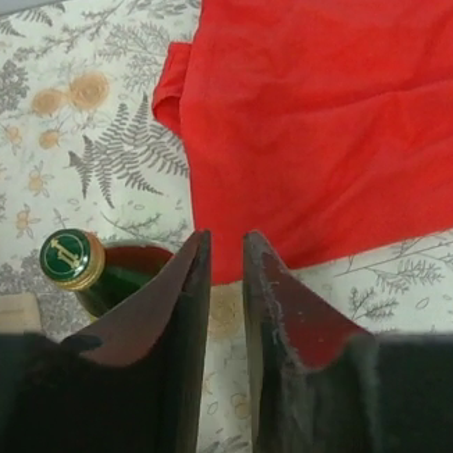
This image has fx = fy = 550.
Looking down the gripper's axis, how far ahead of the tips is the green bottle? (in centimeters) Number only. 4.9
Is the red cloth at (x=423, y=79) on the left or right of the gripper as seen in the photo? right
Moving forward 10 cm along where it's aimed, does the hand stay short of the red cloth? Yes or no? yes
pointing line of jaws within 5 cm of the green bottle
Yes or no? no
